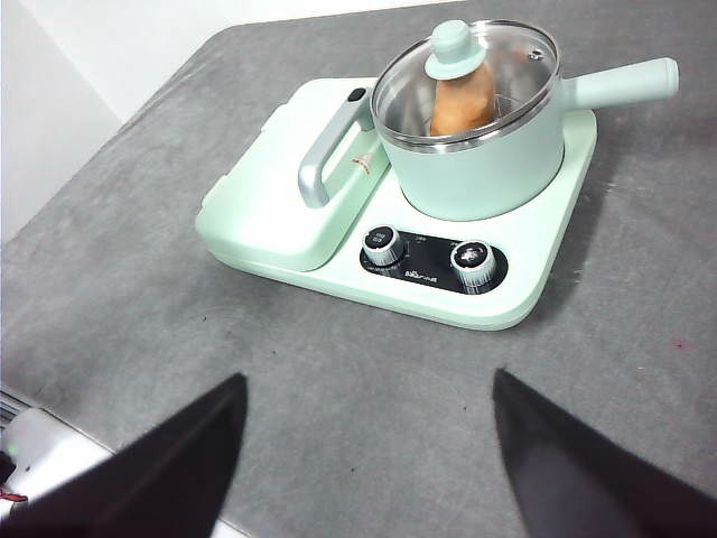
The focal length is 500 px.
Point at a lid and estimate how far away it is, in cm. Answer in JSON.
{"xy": [521, 53], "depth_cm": 41.2}
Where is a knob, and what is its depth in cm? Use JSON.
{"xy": [382, 241], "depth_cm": 43.6}
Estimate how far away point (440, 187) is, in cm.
42.0
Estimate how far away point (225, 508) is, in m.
0.42
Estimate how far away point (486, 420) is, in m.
0.39
